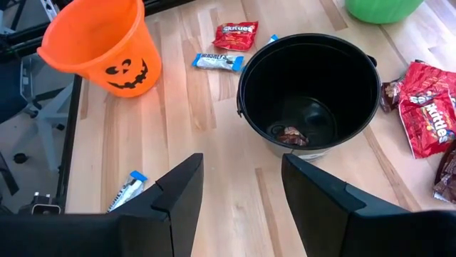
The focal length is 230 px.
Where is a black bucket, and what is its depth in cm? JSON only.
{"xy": [310, 93], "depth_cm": 35.7}
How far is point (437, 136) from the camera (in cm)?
29.1
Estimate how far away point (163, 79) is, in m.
0.449
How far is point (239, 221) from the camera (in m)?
0.315
